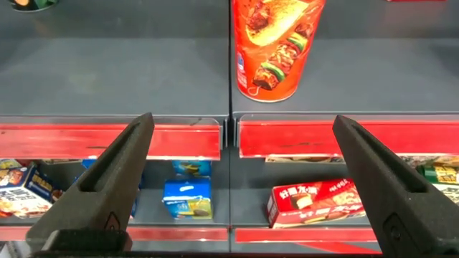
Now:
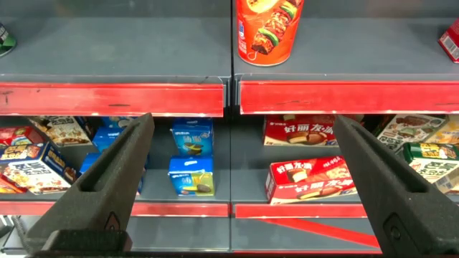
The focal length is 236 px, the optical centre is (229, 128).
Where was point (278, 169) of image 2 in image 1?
[281, 194]
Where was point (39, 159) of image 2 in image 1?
[22, 186]
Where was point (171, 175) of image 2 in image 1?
[166, 202]
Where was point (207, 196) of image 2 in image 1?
[205, 220]
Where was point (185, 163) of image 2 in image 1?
[180, 189]
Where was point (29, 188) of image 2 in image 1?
[14, 212]
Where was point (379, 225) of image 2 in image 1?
on the gripper
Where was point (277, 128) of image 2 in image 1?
hidden
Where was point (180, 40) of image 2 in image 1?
[171, 67]
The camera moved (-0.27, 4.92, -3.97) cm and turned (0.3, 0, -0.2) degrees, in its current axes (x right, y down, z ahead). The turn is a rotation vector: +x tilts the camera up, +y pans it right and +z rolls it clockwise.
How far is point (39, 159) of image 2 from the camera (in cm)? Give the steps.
Same point in image 1: (22, 186)
Lens distortion: small
Without the rotation = (22, 186) rotated by (-0.3, 0, 0.2) degrees = (22, 187)
Shift in y = 187 − 159 = 28 px
Pixels from centre = 187 − 128 = 59 px
Depth = (focal length × move down − pixels from centre × move ahead) ÷ shift = (236 × 4.92 − 59 × (-3.97)) ÷ 28 = (1161.12 − (-234.23)) ÷ 28 = 1395.35 ÷ 28 = 49.8 cm
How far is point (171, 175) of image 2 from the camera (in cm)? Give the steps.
Same point in image 1: (166, 202)
Lens distortion: small
Without the rotation = (166, 202) rotated by (-0.3, 0, 0.2) degrees = (166, 203)
Shift in y = 203 − 175 = 28 px
Pixels from centre = 203 − 128 = 75 px
Depth = (focal length × move down − pixels from centre × move ahead) ÷ shift = (236 × 4.92 − 75 × (-3.97)) ÷ 28 = (1161.12 − (-297.75)) ÷ 28 = 1458.87 ÷ 28 = 52.1 cm
